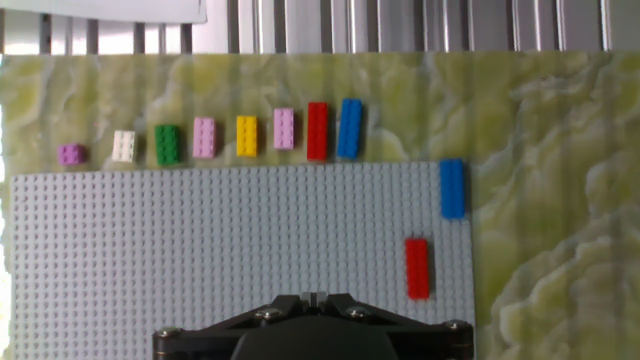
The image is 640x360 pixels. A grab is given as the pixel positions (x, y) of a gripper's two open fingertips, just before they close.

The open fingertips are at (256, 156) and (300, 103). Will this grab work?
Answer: No

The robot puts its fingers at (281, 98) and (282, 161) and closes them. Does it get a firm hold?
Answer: Yes

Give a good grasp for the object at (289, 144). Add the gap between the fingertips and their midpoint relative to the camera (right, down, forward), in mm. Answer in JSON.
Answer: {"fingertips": [[283, 95], [285, 164]], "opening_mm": 57, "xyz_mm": [-32, -39, 378]}

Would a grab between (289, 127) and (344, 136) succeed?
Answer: No

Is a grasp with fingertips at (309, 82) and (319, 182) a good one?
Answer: Yes

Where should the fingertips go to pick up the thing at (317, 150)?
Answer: [[312, 97], [324, 166]]

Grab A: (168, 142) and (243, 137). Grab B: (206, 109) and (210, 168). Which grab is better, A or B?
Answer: B

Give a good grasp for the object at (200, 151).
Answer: [[190, 115], [223, 162]]

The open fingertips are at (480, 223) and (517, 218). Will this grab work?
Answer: No

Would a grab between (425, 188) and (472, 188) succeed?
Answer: Yes

